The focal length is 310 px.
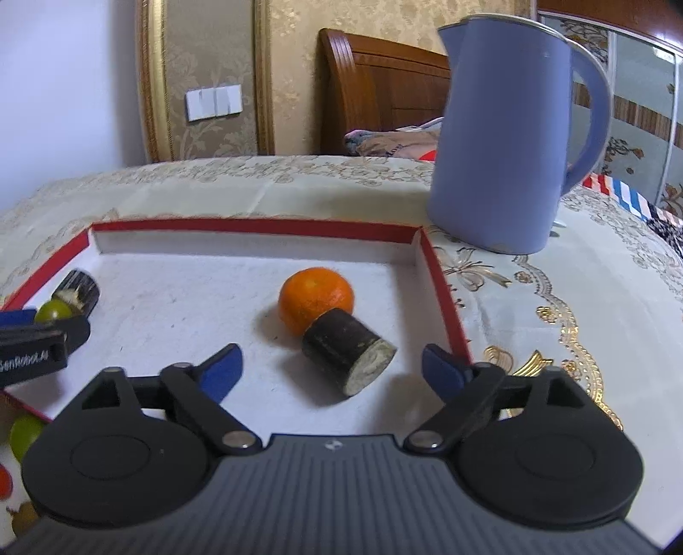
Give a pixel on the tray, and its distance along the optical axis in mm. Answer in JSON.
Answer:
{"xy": [256, 226], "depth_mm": 245}

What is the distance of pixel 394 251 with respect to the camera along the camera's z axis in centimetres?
24.2

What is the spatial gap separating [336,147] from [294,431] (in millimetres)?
1084

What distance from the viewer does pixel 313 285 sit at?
176 millimetres

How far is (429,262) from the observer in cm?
20.9

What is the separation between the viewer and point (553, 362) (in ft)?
0.532

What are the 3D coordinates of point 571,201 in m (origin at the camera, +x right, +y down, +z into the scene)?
(0.404, -0.116, 0.417)

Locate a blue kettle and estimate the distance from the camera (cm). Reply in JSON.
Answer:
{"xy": [512, 137], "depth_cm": 23.0}

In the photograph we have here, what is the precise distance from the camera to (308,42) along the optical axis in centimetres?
91.7

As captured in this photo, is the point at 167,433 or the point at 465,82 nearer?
the point at 167,433

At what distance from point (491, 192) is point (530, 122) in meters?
0.077

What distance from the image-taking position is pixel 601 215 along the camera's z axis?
383mm

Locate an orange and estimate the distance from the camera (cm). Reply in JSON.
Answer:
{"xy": [314, 297], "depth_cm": 17.1}

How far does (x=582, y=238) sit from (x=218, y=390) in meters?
0.418

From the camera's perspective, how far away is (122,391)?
6.8 cm

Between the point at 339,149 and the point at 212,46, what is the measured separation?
22.24 inches

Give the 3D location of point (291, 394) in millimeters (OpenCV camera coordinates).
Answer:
(-21, 63, 153)

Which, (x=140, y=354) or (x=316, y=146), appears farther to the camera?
(x=316, y=146)

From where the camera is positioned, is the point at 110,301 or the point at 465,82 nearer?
the point at 110,301

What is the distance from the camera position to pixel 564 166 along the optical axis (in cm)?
24.5
